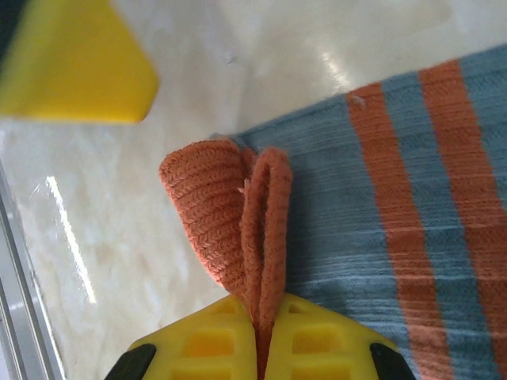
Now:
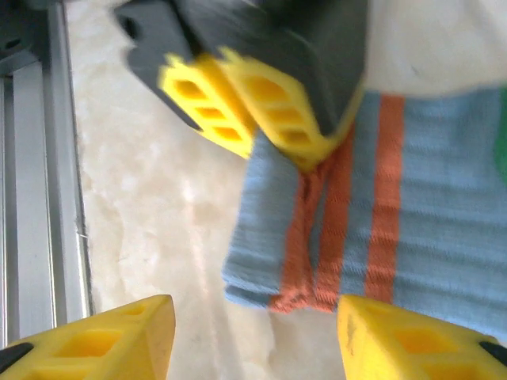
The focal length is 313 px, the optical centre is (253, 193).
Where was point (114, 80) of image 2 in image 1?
[23, 145]
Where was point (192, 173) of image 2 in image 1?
[87, 219]
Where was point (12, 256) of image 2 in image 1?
[5, 309]
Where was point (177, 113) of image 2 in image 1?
moved
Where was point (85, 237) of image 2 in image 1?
[39, 287]
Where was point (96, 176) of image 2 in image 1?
[33, 234]
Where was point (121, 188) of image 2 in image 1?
[49, 242]
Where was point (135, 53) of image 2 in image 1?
moved
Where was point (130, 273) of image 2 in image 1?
[70, 312]
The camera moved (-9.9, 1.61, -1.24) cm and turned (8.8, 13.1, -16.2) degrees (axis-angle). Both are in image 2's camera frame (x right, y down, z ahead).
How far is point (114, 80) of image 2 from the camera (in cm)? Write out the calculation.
In image 1: (23, 145)
Lens distortion: small
With the camera's turn undone = (23, 145) rotated by (-8.8, -13.1, 16.2) degrees = (-78, 103)
Shift in x = -78 - 114 = -192 px
Pixels from centre = -78 - 253 = -331 px
Depth = (focal length * move right - pixels from centre * move ahead) / shift = (313 * (-9.9) - (-331) * (-1.24)) / (-192) = (-3098.7 - 410.44) / (-192) = -3509.14 / (-192) = 18.3 cm
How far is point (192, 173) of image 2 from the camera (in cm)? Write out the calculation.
In image 1: (87, 219)
Lens distortion: small
With the camera's turn undone = (87, 219) rotated by (-8.8, -13.1, 16.2) degrees = (-30, 208)
Shift in x = -30 - 192 = -222 px
Pixels from centre = -30 - 253 = -283 px
Depth = (focal length * move right - pixels from centre * move ahead) / shift = (313 * (-9.9) - (-283) * (-1.24)) / (-222) = (-3098.7 - 350.92) / (-222) = -3449.62 / (-222) = 15.5 cm
